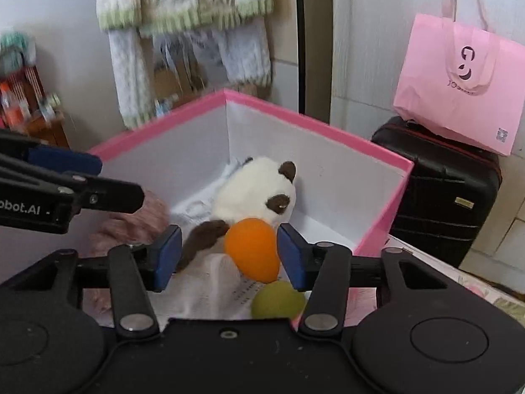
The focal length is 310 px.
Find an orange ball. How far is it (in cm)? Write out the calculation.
Position in the image: (249, 241)
Edge pixels: (246, 218), (256, 280)
Span in the image = √((256 - 246)² + (280 - 218)²) = 63 px
Physical span ≈ 4.7 cm
Depth = focal length · physical span / span in the image = 310 · 4.7 / 63 = 23.1 cm
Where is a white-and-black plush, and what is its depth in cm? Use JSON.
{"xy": [261, 190], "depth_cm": 25.7}
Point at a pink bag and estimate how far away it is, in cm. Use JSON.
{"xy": [464, 79], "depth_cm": 52.6}
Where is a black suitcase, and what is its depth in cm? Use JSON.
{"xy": [454, 179], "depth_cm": 54.7}
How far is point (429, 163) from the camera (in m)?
0.586
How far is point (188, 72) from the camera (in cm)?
149.1
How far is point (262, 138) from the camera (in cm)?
31.1
